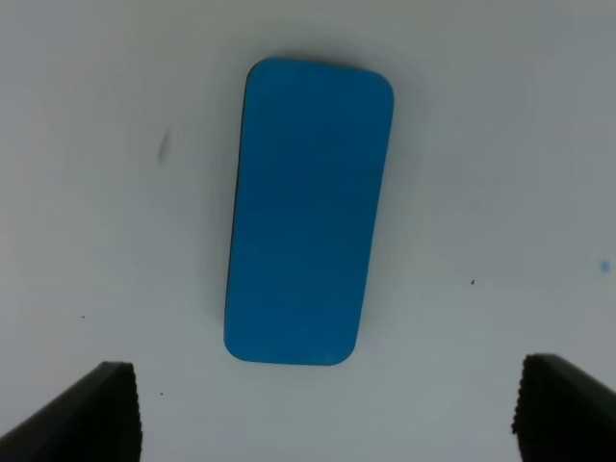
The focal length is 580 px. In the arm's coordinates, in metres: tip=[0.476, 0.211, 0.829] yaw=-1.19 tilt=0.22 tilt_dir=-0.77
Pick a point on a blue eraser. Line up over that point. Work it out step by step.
Blue eraser: pixel (308, 213)
Spot straight below the gripper: (274, 252)
Gap right in the picture ≈ 0.012 m
Gap up in the picture ≈ 0.014 m
Picture right, in the arm's axes = (cos(yaw), sin(yaw)) = (cos(-1.19), sin(-1.19)) = (0.372, -0.928)
Picture up, in the arm's axes = (-sin(yaw), cos(yaw)) = (0.928, 0.372)
Move = gap right × picture right + gap up × picture up = 0.012 × (0.372, -0.928) + 0.014 × (0.928, 0.372) = (0.017, -0.006) m
Goal = tip + move = (0.476, 0.211) + (0.017, -0.006) = (0.493, 0.205) m
Distance to move = √(0.017² + (-0.006)²) = 0.018 m
Lined up before moving (within 0.02 m)? 0.018 < 0.02, so yes
